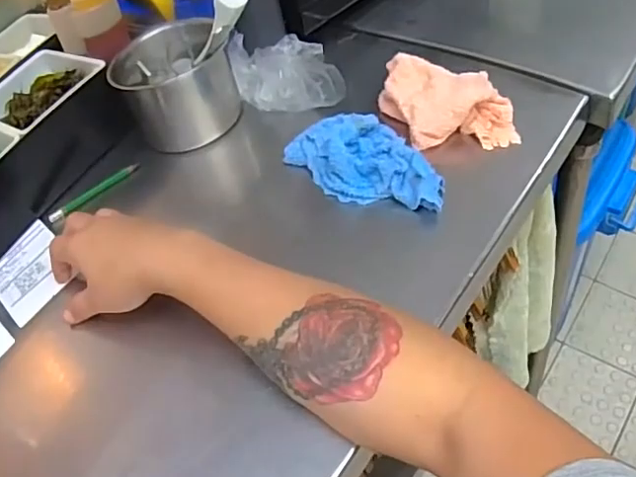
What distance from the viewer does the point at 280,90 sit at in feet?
1.889

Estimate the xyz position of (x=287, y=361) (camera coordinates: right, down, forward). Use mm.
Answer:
(-18, 70, 345)

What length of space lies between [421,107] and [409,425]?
0.291 m

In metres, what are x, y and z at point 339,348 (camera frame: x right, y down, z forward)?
(0.012, 0.061, 0.334)

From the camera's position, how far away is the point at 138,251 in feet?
1.303

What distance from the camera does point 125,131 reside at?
0.631 m

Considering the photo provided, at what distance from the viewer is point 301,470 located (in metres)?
0.354

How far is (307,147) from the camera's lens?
516mm

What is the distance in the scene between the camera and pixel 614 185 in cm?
84.5

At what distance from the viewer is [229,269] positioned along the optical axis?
38.0 cm

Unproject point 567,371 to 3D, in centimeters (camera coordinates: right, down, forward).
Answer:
(53.9, 28.0, 122.4)

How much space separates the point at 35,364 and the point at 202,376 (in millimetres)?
158

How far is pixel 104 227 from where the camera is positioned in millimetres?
421

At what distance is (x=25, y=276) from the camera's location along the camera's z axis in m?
0.516

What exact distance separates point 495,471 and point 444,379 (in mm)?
60
